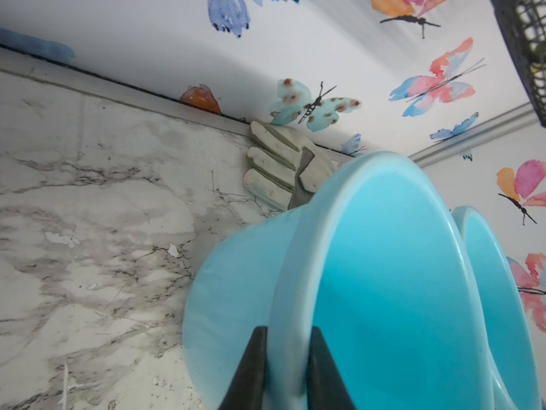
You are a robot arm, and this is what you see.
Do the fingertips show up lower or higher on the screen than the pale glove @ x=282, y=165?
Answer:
Lower.
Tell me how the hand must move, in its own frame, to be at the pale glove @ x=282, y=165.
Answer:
0.1 cm left, 3.0 cm down and 28.6 cm forward.
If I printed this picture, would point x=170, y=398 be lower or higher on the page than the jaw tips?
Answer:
Lower.
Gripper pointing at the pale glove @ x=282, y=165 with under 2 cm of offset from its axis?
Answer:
No.
